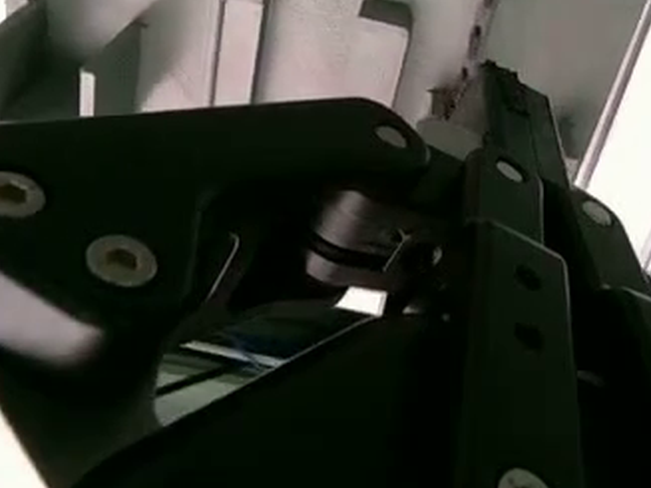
How far is the spot at (436, 192) from me, looking through this camera? Answer in millimeters.
I'd say 120 mm.

How far is the spot at (12, 315) from me, looking through this camera? Answer in millimeters.
I'd say 77 mm.

How far is the spot at (130, 62) from me, looking through this camera? Answer in millimeters.
I'd say 275 mm.

How far is the spot at (184, 301) from me, looking through this camera? Answer in millimeters.
I'd say 79 mm.

How far is the spot at (498, 178) from me, looking through this camera? Answer in millimeters.
I'd say 123 mm.

